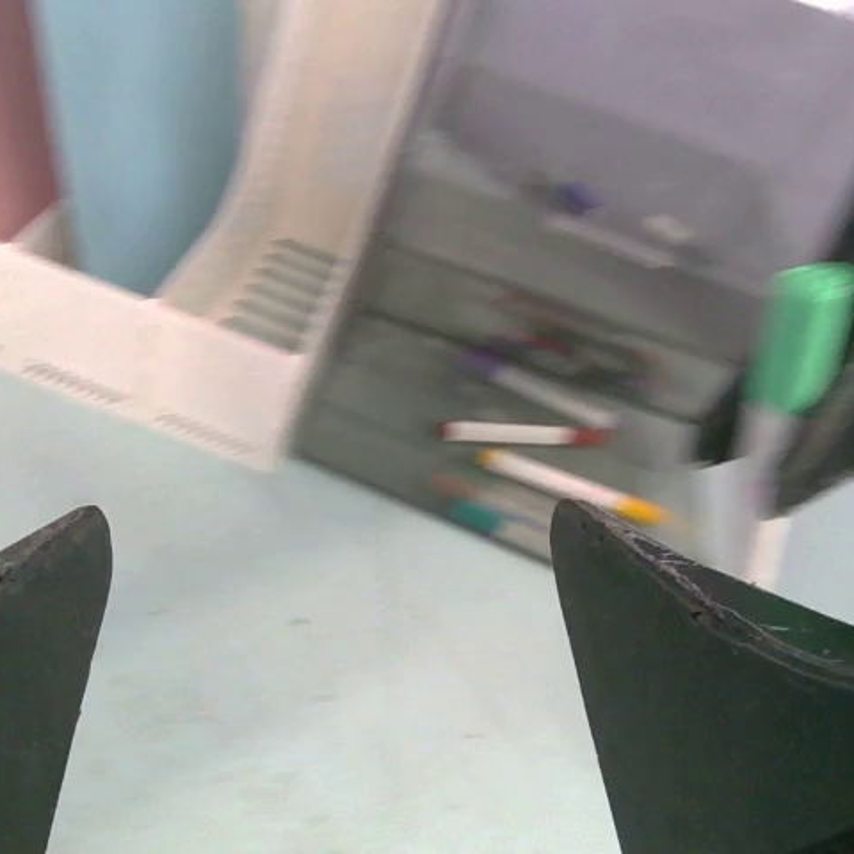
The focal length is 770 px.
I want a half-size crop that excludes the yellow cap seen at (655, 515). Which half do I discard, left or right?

Right.

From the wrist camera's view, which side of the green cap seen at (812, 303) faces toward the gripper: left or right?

Left.

